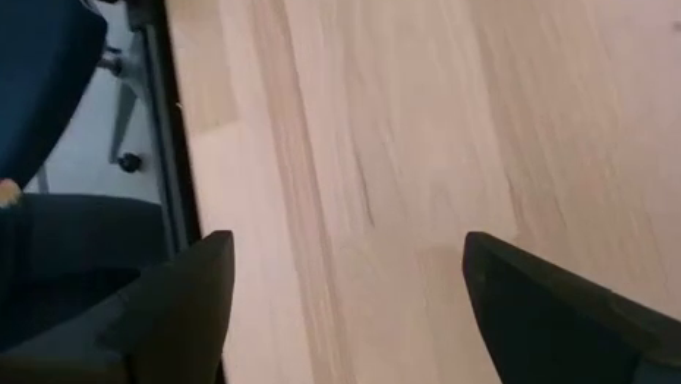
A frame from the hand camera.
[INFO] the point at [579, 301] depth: 7.5 centimetres
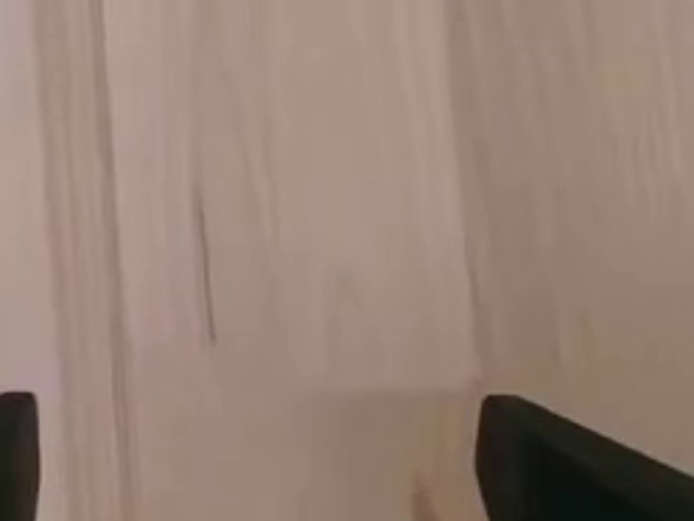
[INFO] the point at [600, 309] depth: 20.5 centimetres
